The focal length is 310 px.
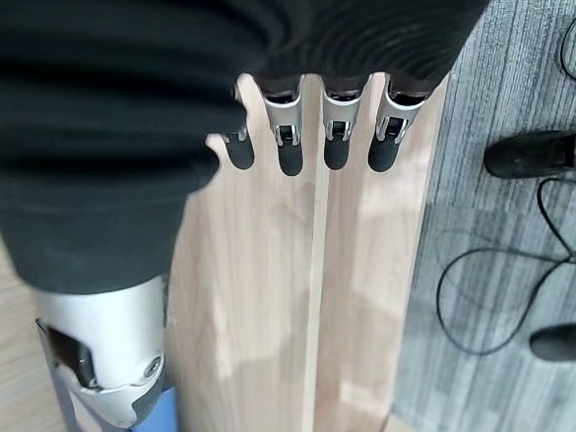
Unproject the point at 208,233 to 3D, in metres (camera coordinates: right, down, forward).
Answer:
(-0.070, 0.016, 0.268)

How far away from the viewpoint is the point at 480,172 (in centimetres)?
57.2

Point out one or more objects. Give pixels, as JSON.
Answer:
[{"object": "desk", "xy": [288, 282]}]

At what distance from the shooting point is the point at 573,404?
0.55 metres

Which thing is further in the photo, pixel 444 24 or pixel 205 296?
pixel 205 296

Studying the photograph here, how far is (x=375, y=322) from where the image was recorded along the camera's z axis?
0.64 meters

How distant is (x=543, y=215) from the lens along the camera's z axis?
1.762ft

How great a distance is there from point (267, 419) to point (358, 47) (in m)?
0.32

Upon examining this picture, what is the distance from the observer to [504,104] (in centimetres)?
53.9

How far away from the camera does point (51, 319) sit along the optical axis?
58 mm

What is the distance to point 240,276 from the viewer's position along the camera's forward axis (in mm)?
261

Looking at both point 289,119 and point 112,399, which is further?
point 289,119

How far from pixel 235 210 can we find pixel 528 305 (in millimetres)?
594

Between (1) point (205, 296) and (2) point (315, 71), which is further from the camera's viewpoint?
(1) point (205, 296)

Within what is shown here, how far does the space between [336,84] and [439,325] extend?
2.195ft

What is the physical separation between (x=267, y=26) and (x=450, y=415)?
2.798 feet

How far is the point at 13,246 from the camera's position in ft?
0.17

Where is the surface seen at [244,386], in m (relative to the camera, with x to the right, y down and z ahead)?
(-0.042, 0.165, 0.288)
